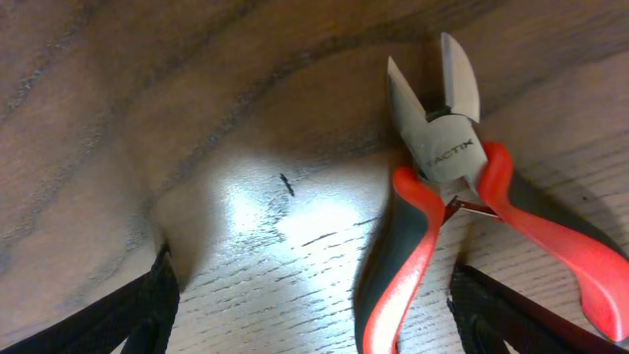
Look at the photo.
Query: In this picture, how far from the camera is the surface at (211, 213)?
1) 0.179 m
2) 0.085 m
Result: 2) 0.085 m
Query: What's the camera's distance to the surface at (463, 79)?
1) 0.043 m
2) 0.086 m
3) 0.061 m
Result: 3) 0.061 m
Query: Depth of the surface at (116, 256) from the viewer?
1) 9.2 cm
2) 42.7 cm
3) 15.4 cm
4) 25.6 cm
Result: 1) 9.2 cm
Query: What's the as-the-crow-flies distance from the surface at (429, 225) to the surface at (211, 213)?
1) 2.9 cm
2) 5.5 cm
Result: 2) 5.5 cm
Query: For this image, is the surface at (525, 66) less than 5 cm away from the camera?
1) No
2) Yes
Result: 1) No
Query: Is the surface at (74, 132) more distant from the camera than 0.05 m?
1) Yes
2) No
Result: 1) Yes
